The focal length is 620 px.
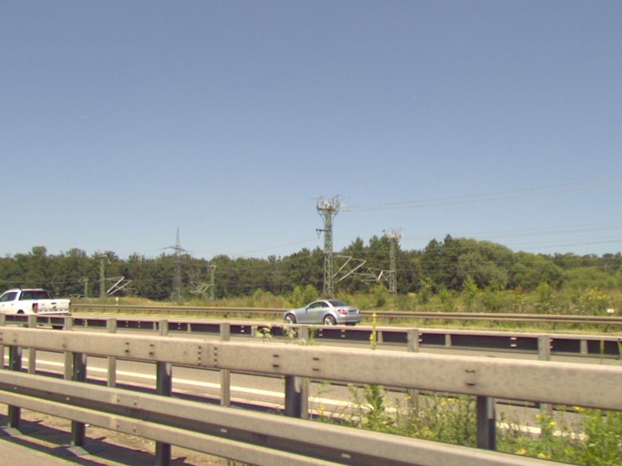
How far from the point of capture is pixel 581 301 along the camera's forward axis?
31.1 metres

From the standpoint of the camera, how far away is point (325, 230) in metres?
63.1

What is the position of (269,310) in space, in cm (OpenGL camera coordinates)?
(-292, -529, -4294)

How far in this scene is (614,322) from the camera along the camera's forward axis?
24564mm

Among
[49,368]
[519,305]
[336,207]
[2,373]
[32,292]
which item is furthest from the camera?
[336,207]

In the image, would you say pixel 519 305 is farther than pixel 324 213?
No

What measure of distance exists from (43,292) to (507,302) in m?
22.9

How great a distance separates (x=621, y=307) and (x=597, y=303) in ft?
3.26

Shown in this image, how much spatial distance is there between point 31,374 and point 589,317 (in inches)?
846

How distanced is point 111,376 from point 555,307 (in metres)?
24.7

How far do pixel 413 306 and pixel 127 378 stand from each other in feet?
89.1

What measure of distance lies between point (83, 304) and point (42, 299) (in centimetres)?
189

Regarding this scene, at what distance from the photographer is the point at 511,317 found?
88.8 ft

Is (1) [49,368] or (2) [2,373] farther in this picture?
(1) [49,368]

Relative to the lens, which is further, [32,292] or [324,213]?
[324,213]

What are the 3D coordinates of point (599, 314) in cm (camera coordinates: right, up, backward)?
(1290, -357, -2818)

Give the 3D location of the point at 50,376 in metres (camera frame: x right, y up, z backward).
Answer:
(-4.98, -2.66, -11.46)

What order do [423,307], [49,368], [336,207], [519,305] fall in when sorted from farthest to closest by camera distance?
[336,207], [423,307], [519,305], [49,368]

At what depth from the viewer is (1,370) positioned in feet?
39.9

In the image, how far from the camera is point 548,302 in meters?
31.3

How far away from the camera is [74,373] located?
40.4 feet

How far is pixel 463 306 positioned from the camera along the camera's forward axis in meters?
35.1

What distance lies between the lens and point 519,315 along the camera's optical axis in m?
26.9
